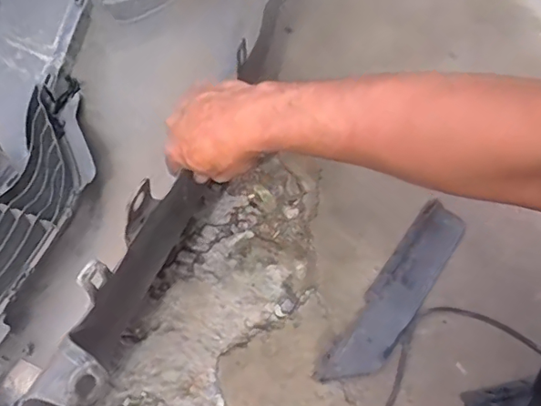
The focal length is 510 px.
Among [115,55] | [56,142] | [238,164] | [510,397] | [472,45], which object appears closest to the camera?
[238,164]

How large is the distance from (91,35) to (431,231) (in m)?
0.613

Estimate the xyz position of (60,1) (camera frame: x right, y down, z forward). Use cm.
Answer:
(-36.1, -34.7, 87.6)

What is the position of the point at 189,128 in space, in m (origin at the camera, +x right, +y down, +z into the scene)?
(-0.070, -0.065, 0.445)

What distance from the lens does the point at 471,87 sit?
329 mm

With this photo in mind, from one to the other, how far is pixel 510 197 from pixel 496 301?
48.0 cm

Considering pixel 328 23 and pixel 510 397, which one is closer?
pixel 510 397

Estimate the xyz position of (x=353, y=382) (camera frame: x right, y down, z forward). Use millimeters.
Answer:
(111, 239, 675)

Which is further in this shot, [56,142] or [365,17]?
[365,17]

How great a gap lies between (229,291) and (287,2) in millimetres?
697

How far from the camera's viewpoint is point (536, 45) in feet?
3.674

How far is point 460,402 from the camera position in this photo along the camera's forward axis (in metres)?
0.669

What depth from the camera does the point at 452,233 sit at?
796 mm

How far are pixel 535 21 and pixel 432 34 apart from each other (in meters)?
0.234

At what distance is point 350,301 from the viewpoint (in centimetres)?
73.8

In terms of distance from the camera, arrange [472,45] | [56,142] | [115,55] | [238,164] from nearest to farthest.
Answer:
[238,164] → [56,142] → [115,55] → [472,45]

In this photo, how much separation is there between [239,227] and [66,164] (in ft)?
0.920

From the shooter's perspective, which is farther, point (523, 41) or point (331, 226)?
point (523, 41)

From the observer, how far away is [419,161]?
0.355m

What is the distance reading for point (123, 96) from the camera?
0.833m

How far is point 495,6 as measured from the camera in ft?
3.753

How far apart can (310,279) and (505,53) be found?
0.736 metres

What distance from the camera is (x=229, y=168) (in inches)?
17.48
